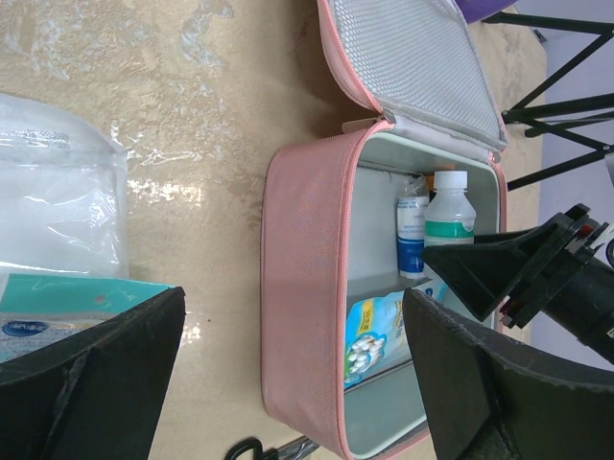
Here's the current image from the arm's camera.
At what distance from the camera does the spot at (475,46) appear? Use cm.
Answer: ~39.0 centimeters
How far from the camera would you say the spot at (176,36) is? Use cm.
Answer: ~22.3 centimeters
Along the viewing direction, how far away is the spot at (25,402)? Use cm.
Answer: ~6.5 centimeters
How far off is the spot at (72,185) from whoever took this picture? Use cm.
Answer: ~17.7 centimeters
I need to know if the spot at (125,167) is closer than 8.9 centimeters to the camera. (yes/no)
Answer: no
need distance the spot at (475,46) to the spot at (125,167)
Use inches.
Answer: ~14.5 inches
